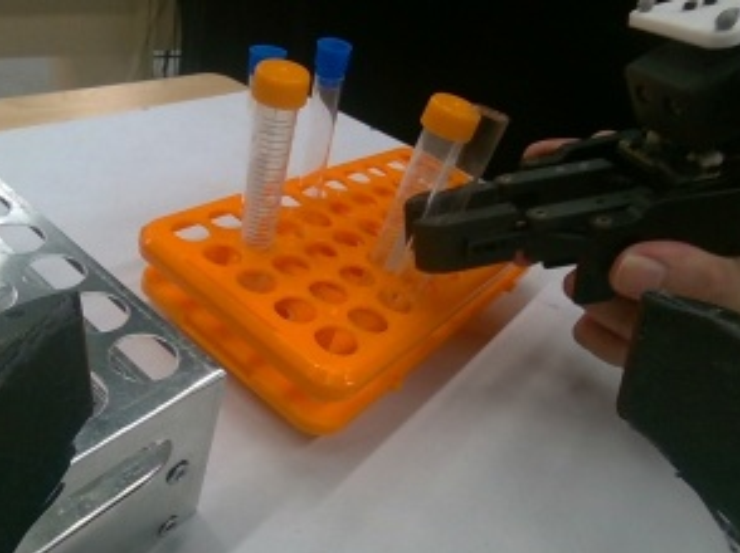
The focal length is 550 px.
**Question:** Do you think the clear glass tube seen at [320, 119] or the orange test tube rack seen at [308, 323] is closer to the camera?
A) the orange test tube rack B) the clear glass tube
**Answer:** A)

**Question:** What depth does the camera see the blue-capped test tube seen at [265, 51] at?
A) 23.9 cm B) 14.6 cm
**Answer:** A)

